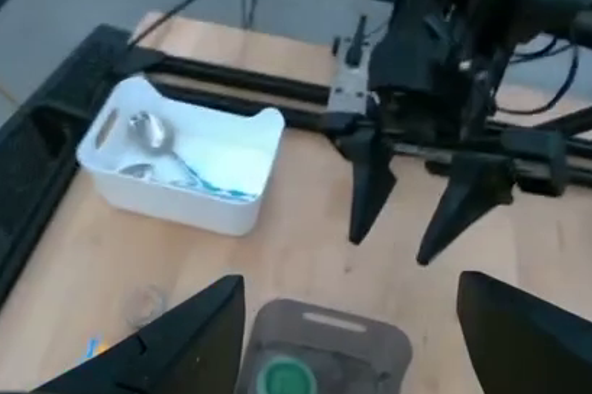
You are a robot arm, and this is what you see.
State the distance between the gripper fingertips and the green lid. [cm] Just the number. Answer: 26.1
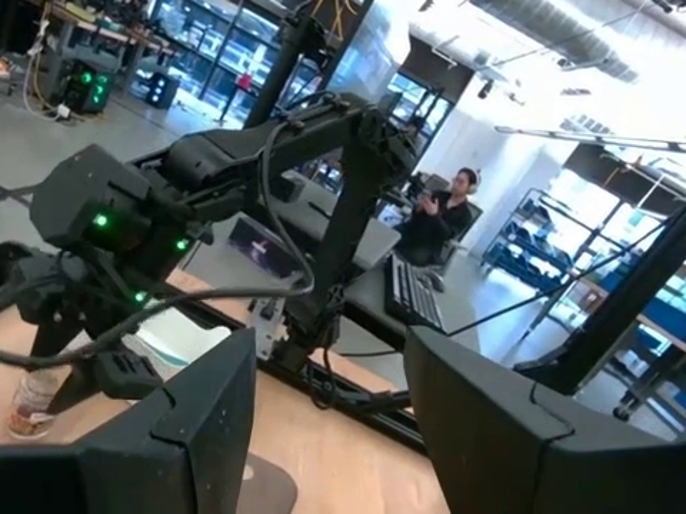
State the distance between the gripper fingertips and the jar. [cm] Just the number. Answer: 40.3
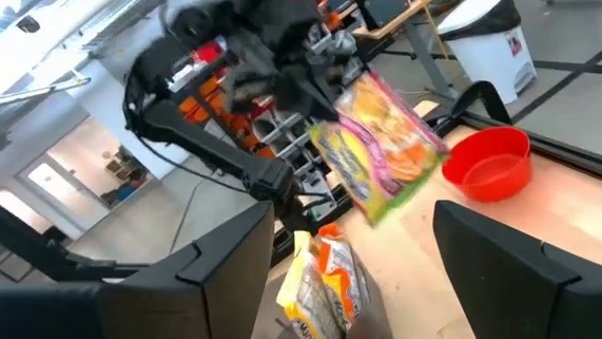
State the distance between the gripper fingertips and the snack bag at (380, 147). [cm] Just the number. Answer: 24.2
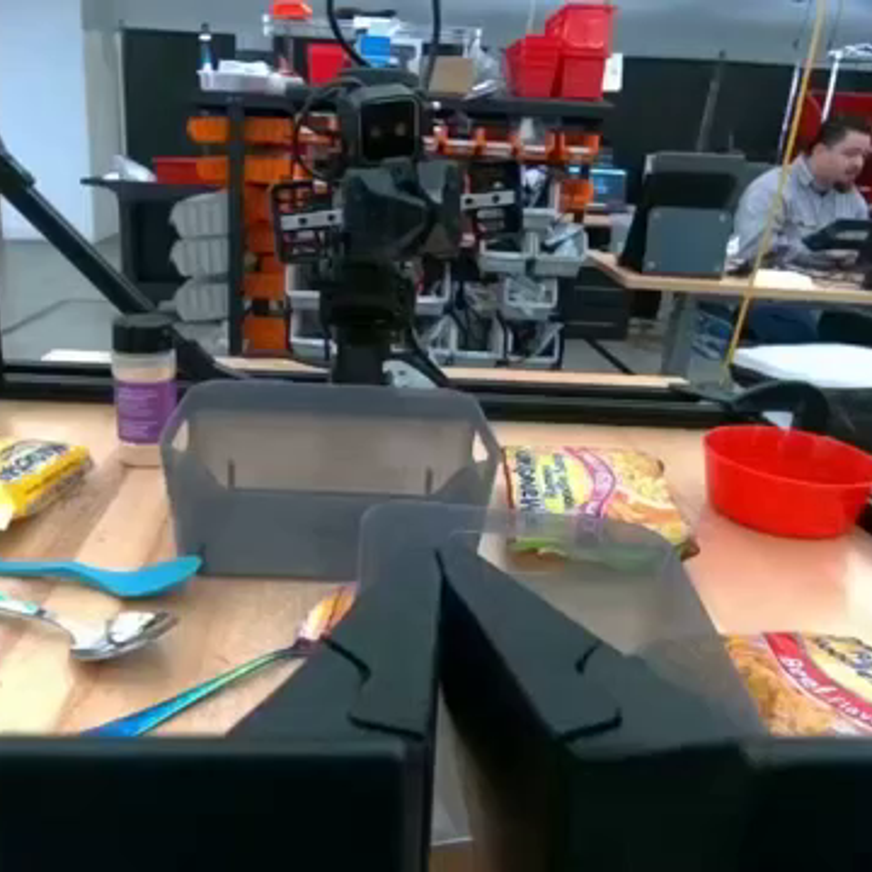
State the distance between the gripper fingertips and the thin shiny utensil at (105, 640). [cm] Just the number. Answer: 31.3
